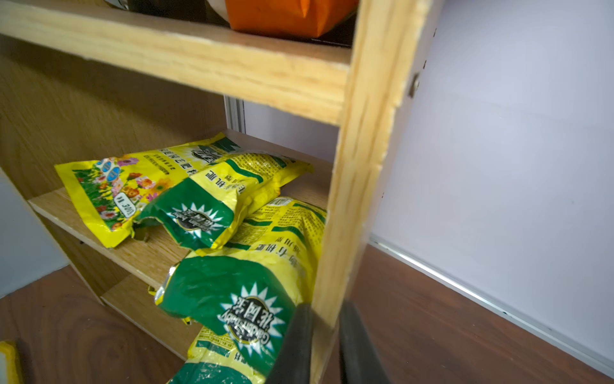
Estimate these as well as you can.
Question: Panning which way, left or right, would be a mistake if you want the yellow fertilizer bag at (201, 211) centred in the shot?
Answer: right

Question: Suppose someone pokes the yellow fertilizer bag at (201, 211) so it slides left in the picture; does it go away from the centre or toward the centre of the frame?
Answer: away from the centre

